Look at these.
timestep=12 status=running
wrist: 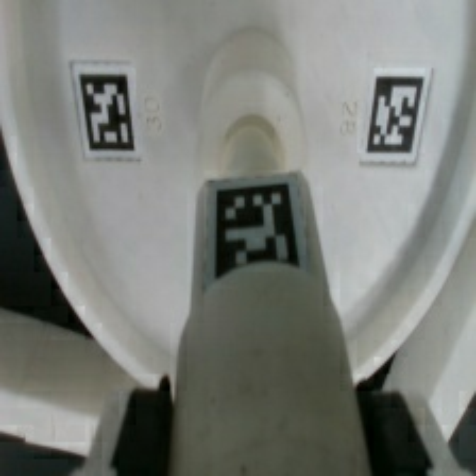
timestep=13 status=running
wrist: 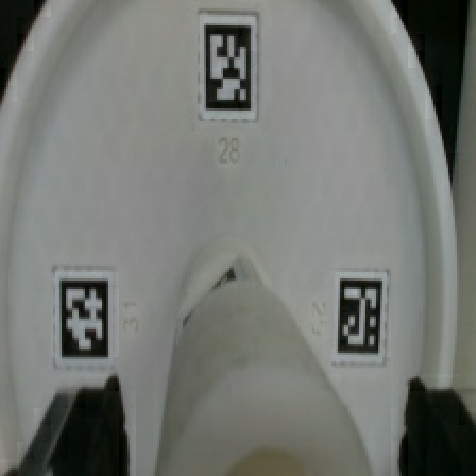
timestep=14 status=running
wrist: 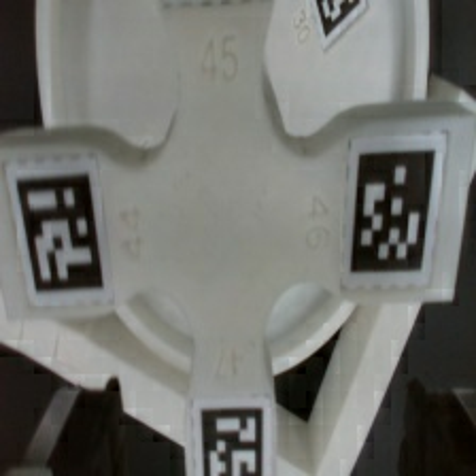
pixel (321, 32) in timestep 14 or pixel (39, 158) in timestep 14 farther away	pixel (321, 32) in timestep 14
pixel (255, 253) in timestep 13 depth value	15.4 centimeters
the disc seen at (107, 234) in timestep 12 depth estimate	16.9 centimeters
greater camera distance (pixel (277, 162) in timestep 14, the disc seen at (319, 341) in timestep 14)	the disc seen at (319, 341) in timestep 14
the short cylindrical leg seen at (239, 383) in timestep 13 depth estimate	5.9 centimeters
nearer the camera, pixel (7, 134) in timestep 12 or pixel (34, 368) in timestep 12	pixel (7, 134) in timestep 12
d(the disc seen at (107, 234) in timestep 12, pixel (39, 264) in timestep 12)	4.2 centimeters
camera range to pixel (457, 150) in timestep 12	15.0 centimeters
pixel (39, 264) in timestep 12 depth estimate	17.8 centimeters
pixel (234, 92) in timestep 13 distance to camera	14.8 centimeters
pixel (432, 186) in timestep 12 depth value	15.9 centimeters
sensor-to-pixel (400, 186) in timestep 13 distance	15.6 centimeters
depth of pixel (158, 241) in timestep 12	17.0 centimeters
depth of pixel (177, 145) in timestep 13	14.7 centimeters
